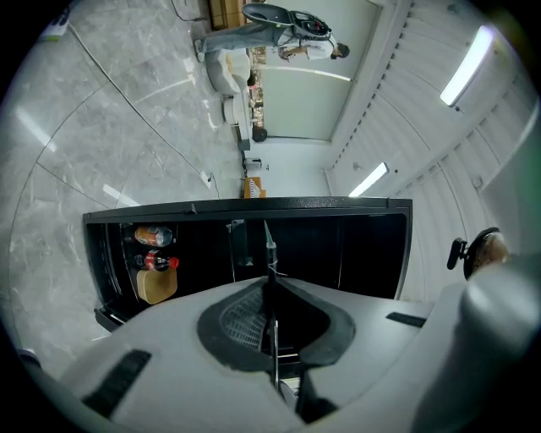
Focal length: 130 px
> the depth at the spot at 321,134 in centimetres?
289cm
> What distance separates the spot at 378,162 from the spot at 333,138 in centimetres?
150cm
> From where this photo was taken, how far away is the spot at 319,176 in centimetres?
371cm
